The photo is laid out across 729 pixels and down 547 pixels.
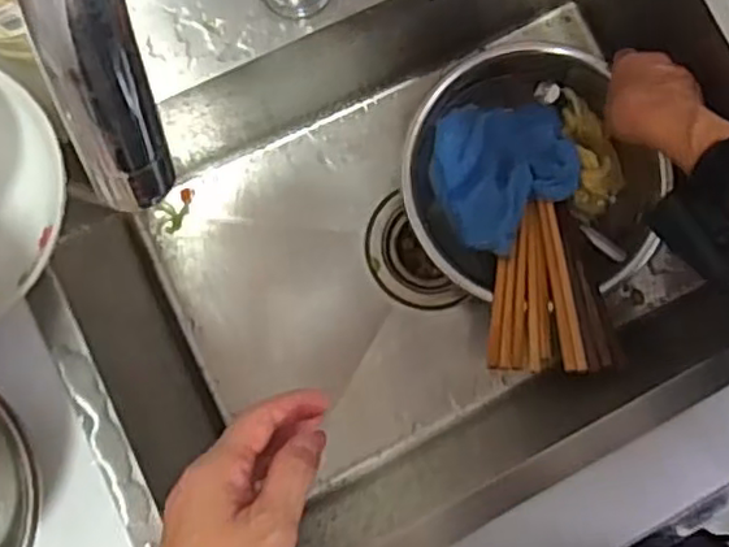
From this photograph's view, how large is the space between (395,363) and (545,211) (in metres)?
0.190

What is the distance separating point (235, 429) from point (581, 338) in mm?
303

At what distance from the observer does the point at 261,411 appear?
0.406 metres

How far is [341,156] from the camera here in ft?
2.329

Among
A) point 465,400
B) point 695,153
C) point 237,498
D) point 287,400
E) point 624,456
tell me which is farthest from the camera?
point 465,400

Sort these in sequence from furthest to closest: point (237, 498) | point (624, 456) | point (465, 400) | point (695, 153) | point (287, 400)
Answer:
point (465, 400)
point (624, 456)
point (695, 153)
point (287, 400)
point (237, 498)

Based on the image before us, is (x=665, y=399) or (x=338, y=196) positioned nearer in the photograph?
(x=665, y=399)

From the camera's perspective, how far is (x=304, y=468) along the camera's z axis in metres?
0.381

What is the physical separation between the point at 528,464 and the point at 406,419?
7.41 inches

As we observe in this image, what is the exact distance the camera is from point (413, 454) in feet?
2.321

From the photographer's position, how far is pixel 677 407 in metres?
0.509

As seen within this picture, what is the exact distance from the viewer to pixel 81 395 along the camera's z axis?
51.1 centimetres

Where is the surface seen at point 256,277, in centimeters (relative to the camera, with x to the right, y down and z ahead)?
(-9.2, -0.1, 72.6)

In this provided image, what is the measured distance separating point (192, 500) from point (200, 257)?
37.9 cm

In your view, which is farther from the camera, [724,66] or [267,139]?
[267,139]

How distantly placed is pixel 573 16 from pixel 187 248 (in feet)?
1.367

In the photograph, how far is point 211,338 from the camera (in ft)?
2.375

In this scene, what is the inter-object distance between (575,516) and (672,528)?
0.200ft

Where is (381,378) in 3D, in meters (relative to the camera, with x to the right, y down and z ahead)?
(0.019, 0.088, 0.718)

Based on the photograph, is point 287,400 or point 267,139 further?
point 267,139

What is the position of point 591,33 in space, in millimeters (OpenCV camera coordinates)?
(221, -232, 718)

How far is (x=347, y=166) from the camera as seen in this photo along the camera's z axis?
0.710m

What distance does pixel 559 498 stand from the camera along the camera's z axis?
0.532 metres
